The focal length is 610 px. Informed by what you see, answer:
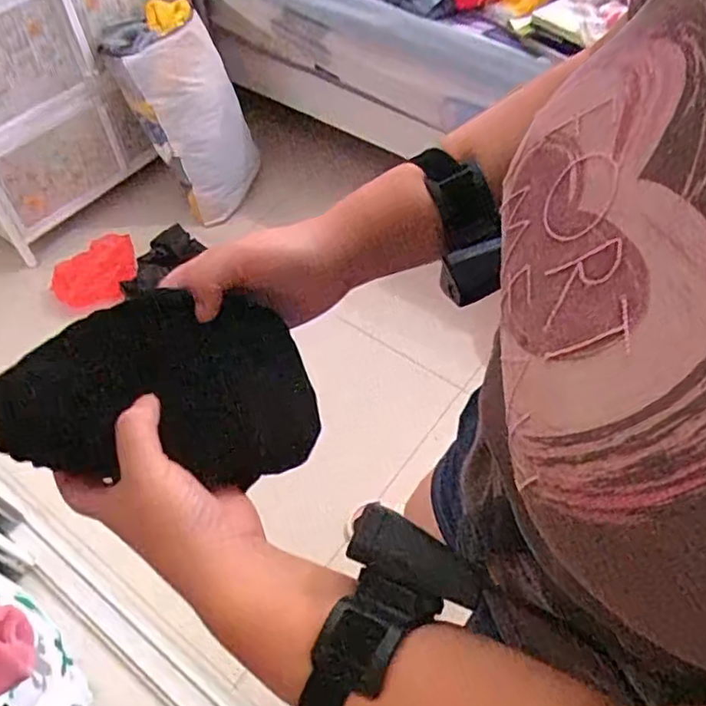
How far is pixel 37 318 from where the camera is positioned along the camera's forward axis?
1.60m

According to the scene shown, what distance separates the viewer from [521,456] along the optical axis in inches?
8.86

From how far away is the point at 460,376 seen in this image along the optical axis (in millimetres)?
1438

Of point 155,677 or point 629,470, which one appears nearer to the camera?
point 629,470

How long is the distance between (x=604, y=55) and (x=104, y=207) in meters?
1.65

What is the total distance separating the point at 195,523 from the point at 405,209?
23.7 centimetres

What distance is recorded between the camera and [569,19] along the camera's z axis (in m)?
1.14

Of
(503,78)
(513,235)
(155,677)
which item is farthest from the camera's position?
(503,78)

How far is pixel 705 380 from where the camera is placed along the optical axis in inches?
6.77

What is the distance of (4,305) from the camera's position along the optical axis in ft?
5.12

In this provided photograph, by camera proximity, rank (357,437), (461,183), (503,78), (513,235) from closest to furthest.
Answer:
(513,235)
(461,183)
(503,78)
(357,437)

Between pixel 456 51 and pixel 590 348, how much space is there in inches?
47.72

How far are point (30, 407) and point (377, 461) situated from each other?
1.07m

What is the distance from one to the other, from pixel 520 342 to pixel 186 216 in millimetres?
1794

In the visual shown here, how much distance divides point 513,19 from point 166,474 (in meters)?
1.22

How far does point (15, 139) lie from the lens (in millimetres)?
1386

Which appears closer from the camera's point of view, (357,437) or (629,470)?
(629,470)

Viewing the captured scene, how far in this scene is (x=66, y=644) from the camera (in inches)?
38.31

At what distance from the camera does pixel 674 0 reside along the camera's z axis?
0.769ft

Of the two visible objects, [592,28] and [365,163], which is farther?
[365,163]

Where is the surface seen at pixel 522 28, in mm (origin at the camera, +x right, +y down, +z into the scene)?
(336, -642, 1218)

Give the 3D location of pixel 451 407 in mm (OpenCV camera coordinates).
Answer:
(225, 123, 1398)

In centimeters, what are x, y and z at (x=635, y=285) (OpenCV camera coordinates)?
(9.2, -2.2, 20.0)
